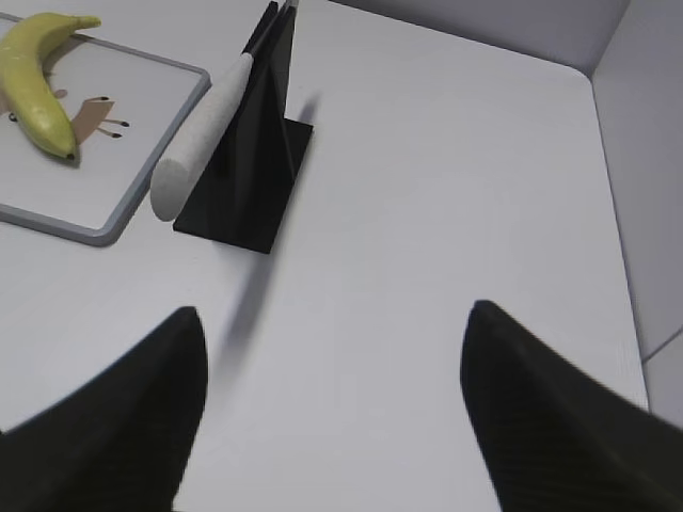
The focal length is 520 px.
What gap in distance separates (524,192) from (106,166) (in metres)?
0.375

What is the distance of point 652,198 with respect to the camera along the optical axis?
18.00 inches

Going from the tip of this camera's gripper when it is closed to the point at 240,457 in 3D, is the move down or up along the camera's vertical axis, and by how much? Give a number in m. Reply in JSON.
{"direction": "down", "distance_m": 0.108}

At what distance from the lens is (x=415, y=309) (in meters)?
0.404

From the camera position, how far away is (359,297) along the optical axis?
1.318 ft

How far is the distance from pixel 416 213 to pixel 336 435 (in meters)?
0.207

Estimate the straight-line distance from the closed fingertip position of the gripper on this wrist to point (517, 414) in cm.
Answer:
4.3

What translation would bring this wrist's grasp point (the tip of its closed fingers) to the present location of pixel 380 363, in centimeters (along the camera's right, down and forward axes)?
(2.7, 6.5, 25.1)

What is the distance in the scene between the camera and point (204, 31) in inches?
22.26

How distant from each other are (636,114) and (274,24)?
36.8cm

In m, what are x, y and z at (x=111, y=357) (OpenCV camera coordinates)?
(-0.150, 0.079, 0.341)

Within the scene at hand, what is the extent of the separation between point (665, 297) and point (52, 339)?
0.443 metres

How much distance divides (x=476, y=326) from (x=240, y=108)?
254 mm

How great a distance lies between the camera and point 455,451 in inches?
13.54

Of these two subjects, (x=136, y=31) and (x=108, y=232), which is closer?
(x=108, y=232)

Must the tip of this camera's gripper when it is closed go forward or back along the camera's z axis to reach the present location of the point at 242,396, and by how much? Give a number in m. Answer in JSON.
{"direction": "forward", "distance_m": 0.220}

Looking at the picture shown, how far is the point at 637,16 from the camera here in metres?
0.566

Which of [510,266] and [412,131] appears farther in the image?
[412,131]

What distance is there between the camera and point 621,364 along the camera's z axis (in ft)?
1.338

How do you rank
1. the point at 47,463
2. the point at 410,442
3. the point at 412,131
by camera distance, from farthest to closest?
the point at 412,131 → the point at 410,442 → the point at 47,463

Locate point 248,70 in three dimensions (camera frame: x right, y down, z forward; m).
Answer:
(-0.059, -0.102, 0.323)

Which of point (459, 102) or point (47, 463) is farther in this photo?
point (459, 102)

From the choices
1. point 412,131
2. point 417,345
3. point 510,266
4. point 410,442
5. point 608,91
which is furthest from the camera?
point 608,91

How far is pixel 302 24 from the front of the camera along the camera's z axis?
608 mm

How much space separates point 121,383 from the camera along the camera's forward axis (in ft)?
0.279

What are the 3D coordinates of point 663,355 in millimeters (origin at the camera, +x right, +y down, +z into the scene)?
(239, 89, 396)

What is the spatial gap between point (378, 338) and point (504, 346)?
29.2 centimetres
